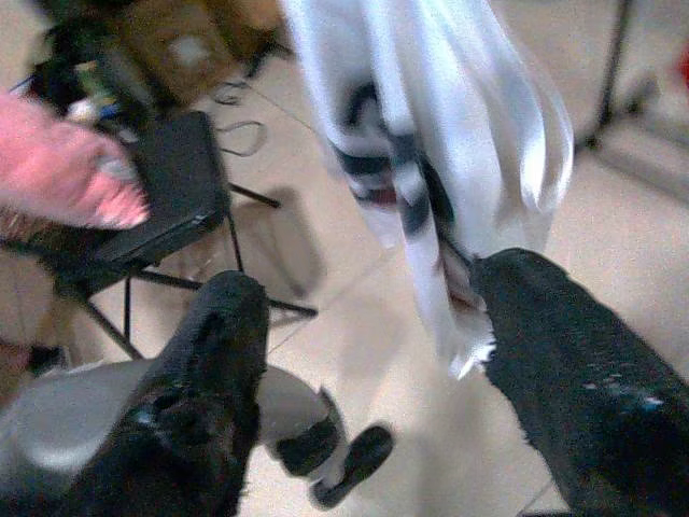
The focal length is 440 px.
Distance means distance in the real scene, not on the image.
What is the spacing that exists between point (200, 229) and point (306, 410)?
453 mm

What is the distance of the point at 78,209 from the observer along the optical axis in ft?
2.574

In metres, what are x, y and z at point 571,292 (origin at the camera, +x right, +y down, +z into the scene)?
(0.038, 0.007, 0.074)

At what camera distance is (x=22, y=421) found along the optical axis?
294mm

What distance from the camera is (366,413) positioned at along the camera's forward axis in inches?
33.84

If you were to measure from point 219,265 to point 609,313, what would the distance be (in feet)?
4.074

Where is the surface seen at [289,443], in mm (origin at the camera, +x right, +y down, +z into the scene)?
(-68, 224, 504)

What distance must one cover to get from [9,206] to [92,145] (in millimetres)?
196

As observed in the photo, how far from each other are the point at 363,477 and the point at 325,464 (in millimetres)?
274

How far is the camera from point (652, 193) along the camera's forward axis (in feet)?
3.070

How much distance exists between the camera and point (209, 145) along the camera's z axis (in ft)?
2.912

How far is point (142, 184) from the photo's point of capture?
0.895 metres

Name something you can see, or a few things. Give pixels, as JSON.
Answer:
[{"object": "garment", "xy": [431, 140]}]

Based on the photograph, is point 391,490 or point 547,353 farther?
point 391,490

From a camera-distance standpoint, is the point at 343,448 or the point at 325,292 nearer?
the point at 343,448

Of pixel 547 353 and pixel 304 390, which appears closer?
pixel 547 353

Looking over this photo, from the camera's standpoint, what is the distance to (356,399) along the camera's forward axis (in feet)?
2.879

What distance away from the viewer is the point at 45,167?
29.16 inches
